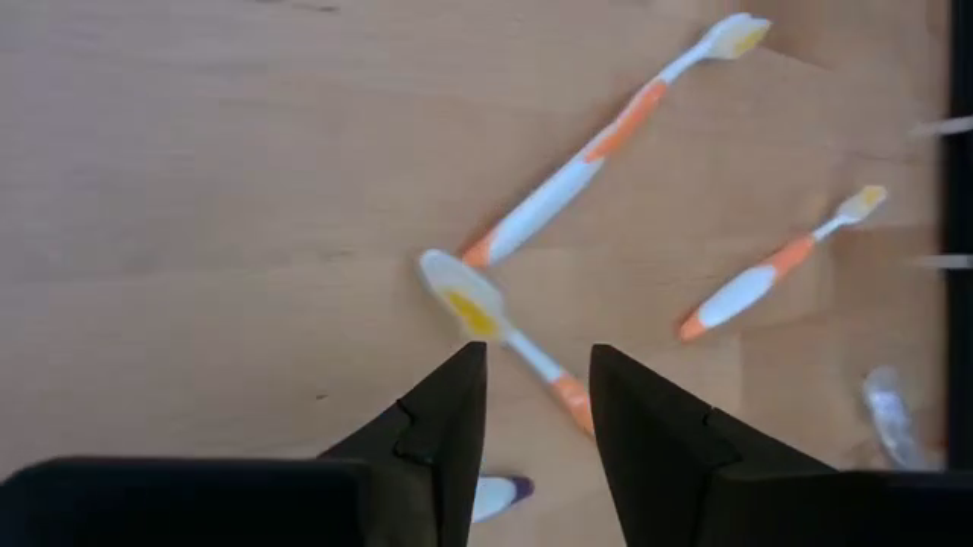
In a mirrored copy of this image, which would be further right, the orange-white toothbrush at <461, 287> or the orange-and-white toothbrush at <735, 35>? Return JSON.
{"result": "the orange-white toothbrush"}
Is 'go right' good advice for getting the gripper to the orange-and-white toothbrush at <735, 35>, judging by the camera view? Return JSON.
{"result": "yes"}
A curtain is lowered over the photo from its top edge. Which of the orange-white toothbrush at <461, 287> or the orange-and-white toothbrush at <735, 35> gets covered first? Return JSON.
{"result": "the orange-and-white toothbrush"}
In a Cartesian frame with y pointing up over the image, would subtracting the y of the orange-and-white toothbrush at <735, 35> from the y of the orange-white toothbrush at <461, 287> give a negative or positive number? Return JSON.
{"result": "negative"}
